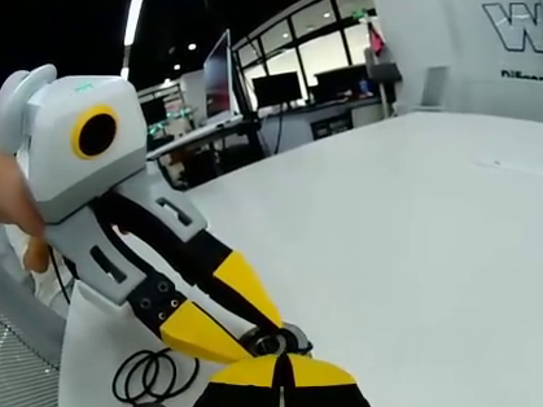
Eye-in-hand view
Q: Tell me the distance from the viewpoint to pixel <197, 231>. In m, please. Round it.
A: 0.15
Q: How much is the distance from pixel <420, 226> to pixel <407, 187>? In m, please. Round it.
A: 0.10
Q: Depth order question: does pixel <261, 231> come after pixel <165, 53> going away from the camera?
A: no
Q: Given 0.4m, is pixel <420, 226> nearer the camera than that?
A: yes
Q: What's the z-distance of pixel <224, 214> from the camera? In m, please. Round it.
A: 0.37
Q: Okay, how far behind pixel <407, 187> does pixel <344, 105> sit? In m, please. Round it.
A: 1.66
